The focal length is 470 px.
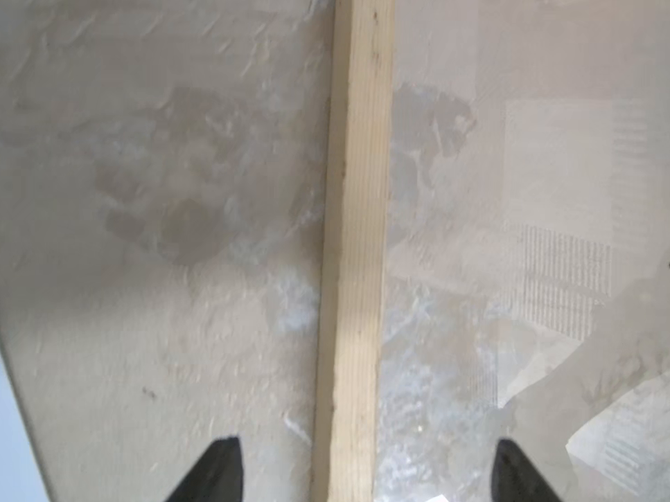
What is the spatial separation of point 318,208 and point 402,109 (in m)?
0.045

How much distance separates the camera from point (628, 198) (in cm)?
18.8

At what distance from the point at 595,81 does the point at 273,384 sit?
16.7cm

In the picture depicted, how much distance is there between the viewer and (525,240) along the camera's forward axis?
0.577 feet

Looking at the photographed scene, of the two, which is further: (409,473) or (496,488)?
(409,473)

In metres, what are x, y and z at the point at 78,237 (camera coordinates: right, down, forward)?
(-0.072, -0.005, 0.138)

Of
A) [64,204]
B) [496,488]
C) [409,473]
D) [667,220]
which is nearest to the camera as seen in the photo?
[496,488]

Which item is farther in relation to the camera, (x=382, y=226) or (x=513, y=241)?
(x=513, y=241)

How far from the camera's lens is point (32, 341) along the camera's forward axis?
0.137 meters

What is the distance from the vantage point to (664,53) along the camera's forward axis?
0.189m

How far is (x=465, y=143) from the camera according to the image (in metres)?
0.167

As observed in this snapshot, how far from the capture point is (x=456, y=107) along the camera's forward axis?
0.165m

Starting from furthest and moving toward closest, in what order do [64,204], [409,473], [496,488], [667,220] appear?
[667,220]
[409,473]
[64,204]
[496,488]

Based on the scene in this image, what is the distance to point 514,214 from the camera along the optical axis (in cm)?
17.4

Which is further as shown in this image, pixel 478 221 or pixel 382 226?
pixel 478 221

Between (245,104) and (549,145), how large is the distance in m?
0.117

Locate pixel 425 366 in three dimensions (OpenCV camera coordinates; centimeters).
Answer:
(3.2, 3.8, 16.9)

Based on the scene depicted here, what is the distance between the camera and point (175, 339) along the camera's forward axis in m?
0.147

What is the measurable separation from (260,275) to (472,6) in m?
0.120

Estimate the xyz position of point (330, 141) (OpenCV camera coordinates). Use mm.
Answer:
(-1, -34, 151)

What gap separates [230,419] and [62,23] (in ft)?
0.393

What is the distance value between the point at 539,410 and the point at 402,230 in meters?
0.087

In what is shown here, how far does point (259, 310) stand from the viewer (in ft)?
0.500
